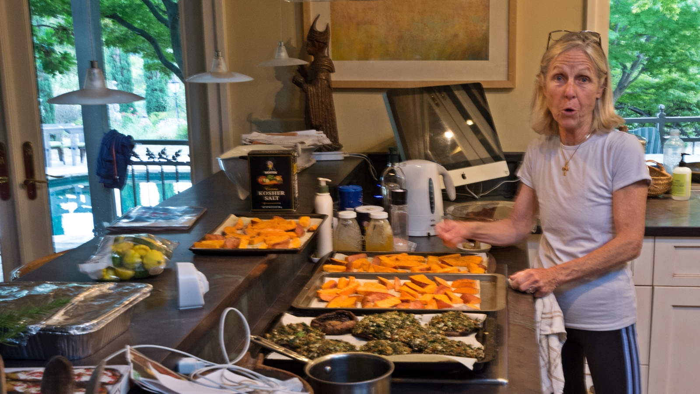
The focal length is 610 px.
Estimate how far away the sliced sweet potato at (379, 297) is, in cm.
142.2
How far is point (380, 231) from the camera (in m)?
1.899
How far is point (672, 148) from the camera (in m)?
3.010
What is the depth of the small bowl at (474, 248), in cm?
192.6
